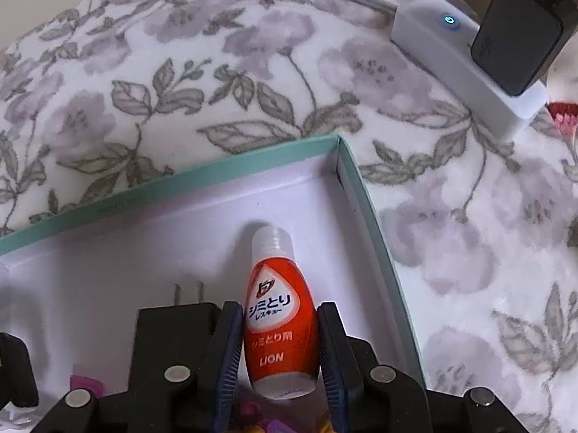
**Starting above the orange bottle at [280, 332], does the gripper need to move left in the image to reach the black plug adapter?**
No

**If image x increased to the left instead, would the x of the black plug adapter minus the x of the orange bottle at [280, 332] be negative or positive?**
Negative

